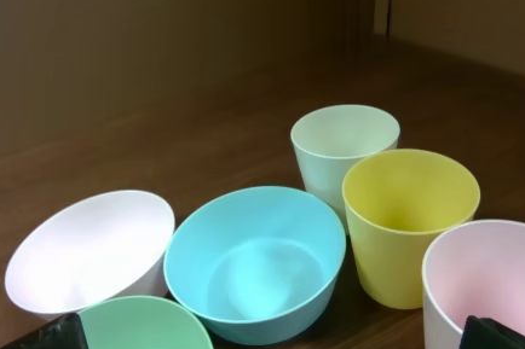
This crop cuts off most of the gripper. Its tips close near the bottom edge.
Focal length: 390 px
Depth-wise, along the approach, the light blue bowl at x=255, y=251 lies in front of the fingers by 19.3 centimeters.
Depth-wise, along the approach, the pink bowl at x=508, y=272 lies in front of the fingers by 9.8 centimeters.
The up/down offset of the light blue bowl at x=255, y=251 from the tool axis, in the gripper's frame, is 10.4 centimeters down.
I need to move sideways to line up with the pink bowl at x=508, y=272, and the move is 11.9 centimeters to the right.
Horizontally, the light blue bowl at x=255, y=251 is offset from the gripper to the left.
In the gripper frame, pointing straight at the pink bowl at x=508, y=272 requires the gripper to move down.
